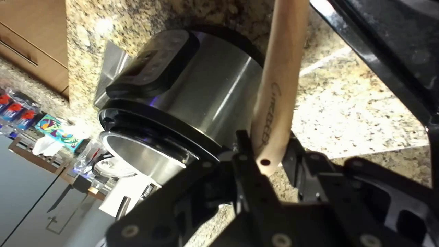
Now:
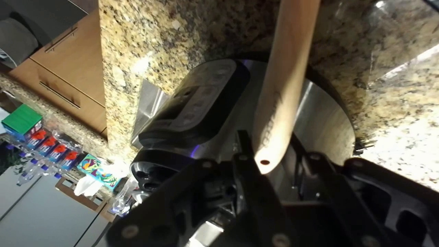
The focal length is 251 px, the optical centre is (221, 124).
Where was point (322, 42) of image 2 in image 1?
[258, 22]
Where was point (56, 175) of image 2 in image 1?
[11, 134]
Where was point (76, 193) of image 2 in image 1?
[34, 153]
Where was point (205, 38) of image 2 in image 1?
[166, 9]
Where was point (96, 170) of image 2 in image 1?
[55, 130]
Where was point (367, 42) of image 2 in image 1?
hidden
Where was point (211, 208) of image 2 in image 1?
on the gripper
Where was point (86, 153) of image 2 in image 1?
[45, 113]
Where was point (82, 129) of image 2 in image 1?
[41, 87]
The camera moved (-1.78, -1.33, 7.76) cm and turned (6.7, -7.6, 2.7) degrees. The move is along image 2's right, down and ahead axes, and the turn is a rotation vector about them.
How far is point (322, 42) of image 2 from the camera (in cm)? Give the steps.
Same point in image 1: (258, 22)
Lens distortion: small
Corrected for the turn = (258, 22) rotated by (-6.7, 7.6, -2.7) degrees = (287, 50)
Parallax in x = 287 − 322 = -35 px
Pixels from centre = 287 − 221 = 66 px
Depth = (focal length × move right − pixels from centre × move ahead) / parallax = (251 × (-1.78) − 66 × 7.76) / (-35) = (-446.78 − 512.16) / (-35) = -958.94 / (-35) = 27.4 cm
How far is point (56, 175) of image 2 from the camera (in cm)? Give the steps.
Same point in image 1: (11, 134)
Lens distortion: small
Corrected for the turn = (11, 134) rotated by (-6.7, 7.6, -2.7) degrees = (61, 170)
Parallax in x = 61 − 56 = 5 px, too small to triangulate
Estimated depth ≈ 143.8 cm
